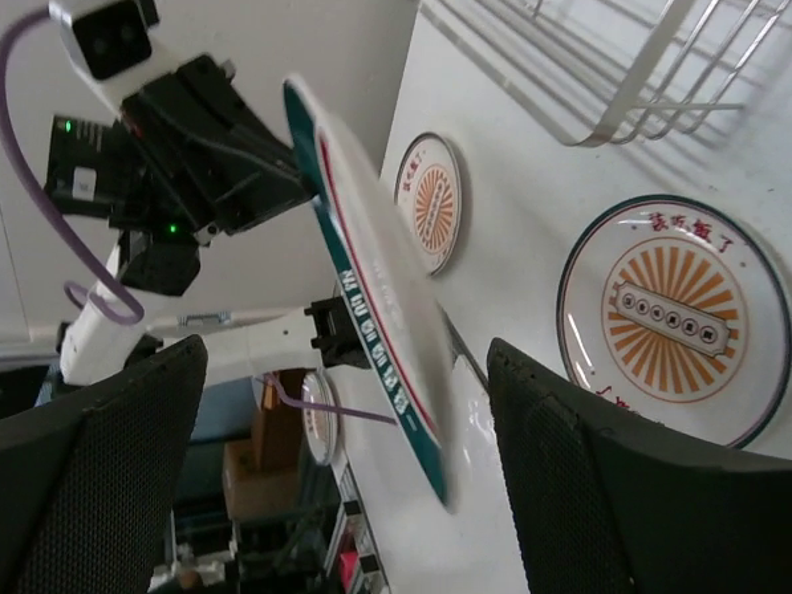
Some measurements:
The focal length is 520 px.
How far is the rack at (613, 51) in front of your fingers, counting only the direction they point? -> Approx. 306 millimetres.
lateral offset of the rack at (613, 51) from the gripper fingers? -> 191 millimetres right.
